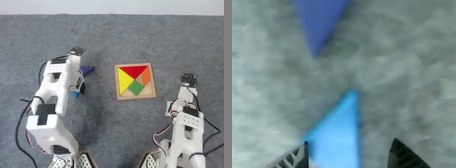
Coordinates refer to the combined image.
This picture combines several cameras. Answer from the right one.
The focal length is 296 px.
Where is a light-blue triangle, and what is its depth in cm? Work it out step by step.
Location: (337, 139)
Edge pixels: (310, 143), (359, 142)
Size in the image = sqrt((359 - 310)**2 + (143 - 142)**2) = 49 px
Physical size ~ 2.0 cm
Depth = focal length * physical size / size in the image = 296 * 2.0 / 49 = 12.1 cm
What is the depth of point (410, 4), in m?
0.105
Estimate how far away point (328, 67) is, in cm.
11.4
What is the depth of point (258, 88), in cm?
11.6
